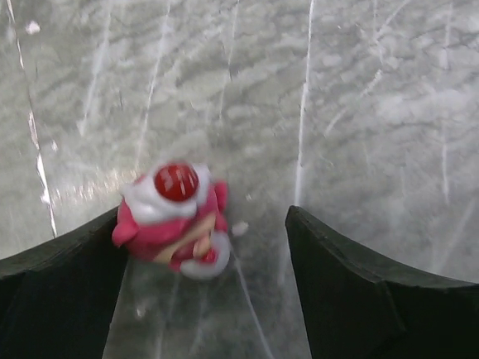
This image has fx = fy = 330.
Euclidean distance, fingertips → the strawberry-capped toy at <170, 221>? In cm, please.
5.0 centimetres
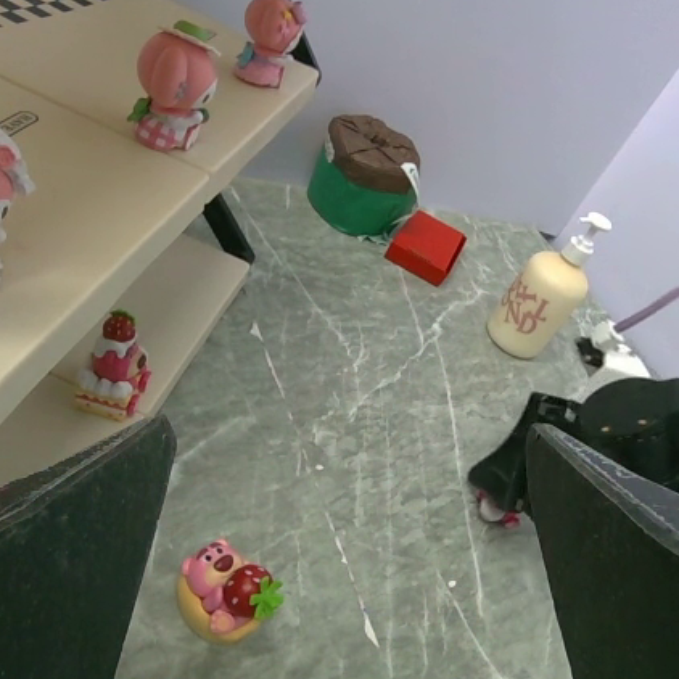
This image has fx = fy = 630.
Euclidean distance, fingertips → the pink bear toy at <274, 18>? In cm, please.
36.6 centimetres
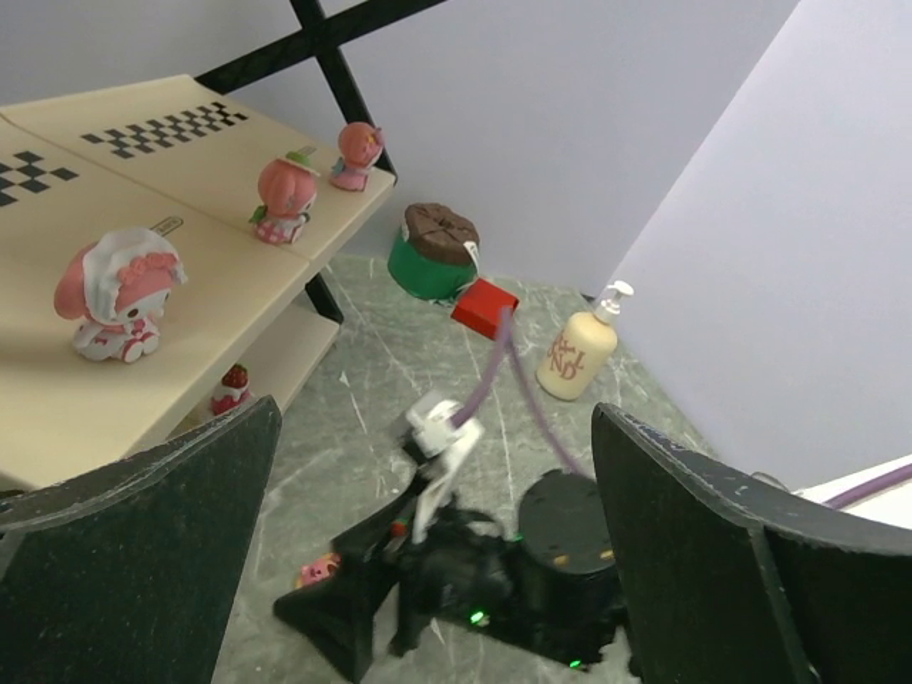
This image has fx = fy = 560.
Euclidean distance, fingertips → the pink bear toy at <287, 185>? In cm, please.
27.0 centimetres
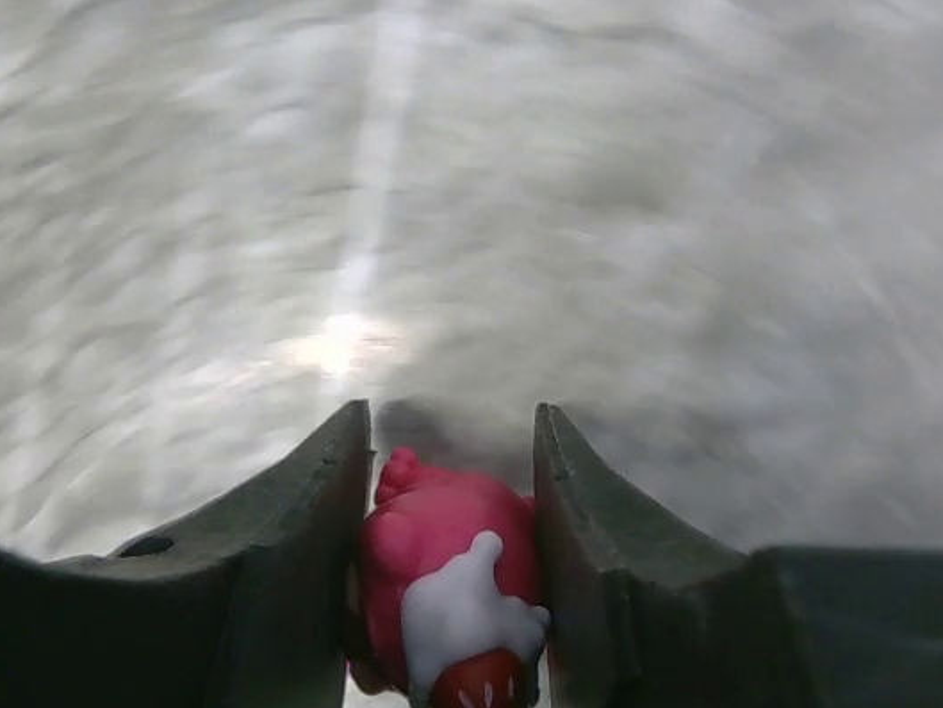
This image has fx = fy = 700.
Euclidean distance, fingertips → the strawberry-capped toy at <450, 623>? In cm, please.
5.4 centimetres
